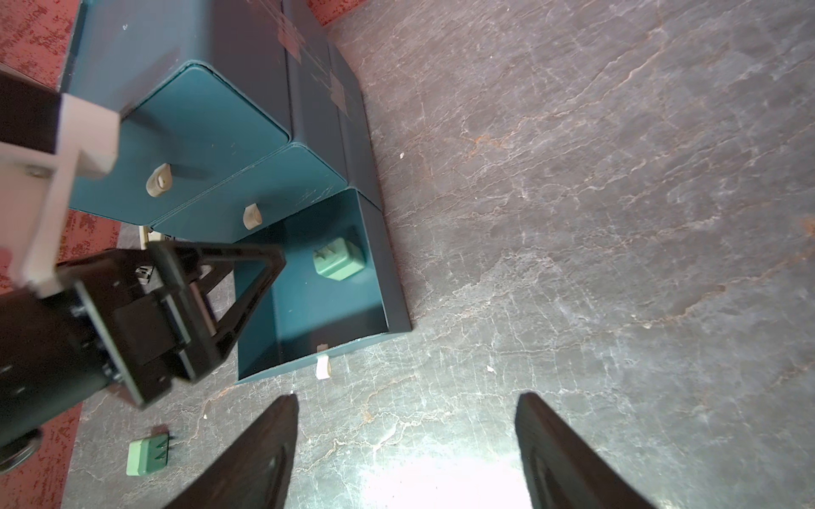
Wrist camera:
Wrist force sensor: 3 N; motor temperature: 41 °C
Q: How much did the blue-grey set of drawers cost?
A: The photo can't show what the drawers cost, so I can't tell.
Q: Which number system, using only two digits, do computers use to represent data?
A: Binary
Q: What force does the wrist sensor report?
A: The wrist force sensor reports 3 N.
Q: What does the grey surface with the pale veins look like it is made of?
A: Marble or similar stone
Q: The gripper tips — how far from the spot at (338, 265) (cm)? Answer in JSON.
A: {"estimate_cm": 22.1}
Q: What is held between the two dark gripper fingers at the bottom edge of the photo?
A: Nothing is held between those two fingers.
